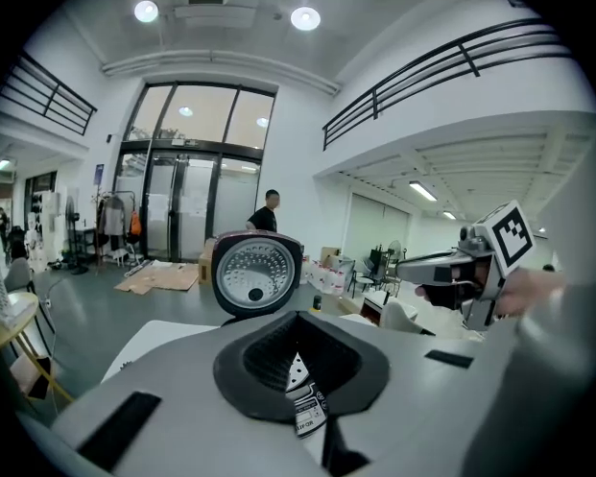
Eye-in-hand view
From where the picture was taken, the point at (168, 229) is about 244.3 centimeters away.
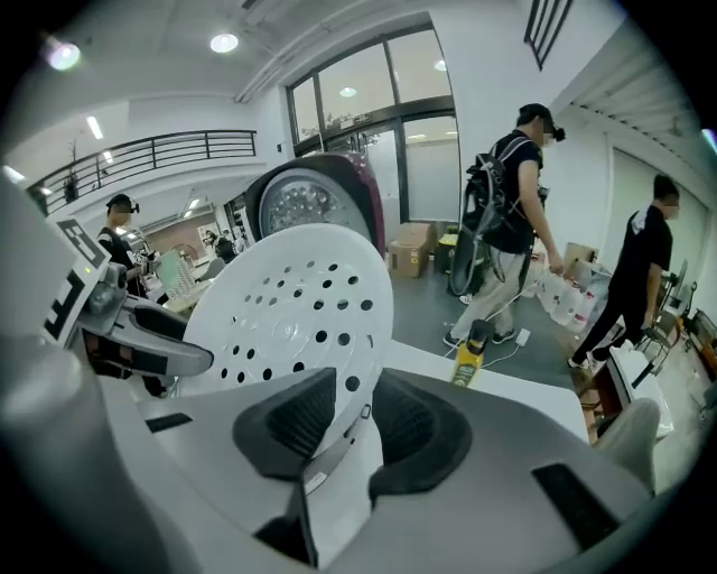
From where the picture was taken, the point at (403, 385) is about 7.8 centimeters away.
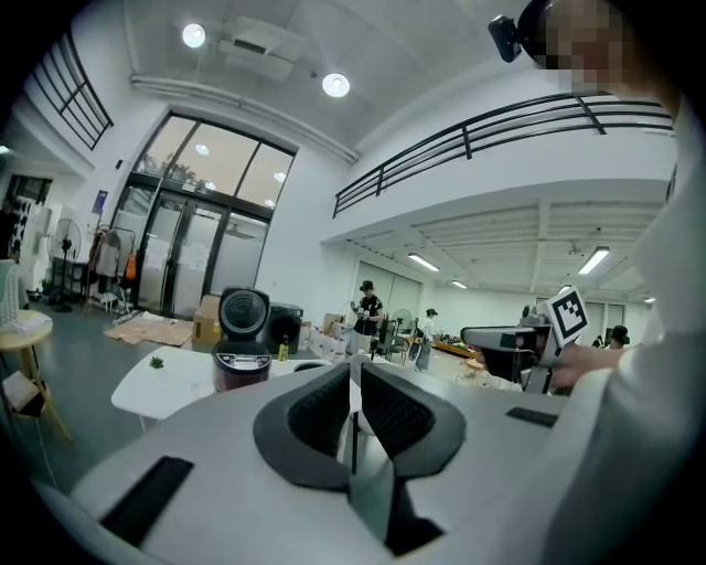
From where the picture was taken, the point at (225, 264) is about 289.5 centimeters away.
